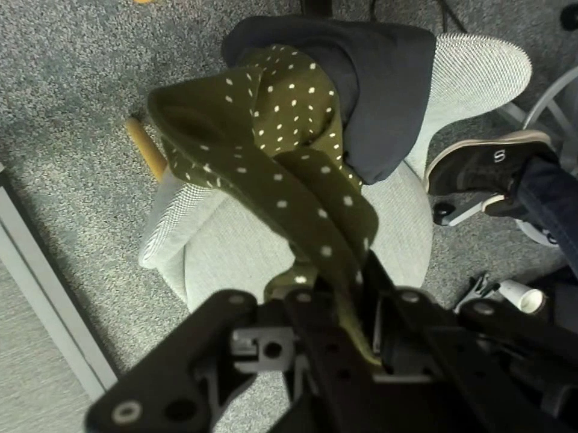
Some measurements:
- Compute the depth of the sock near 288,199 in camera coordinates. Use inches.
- 5.9 inches
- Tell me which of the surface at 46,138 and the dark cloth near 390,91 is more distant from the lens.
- the surface at 46,138
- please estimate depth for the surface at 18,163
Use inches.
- 39.2 inches
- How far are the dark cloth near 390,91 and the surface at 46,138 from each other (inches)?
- 36.5 inches
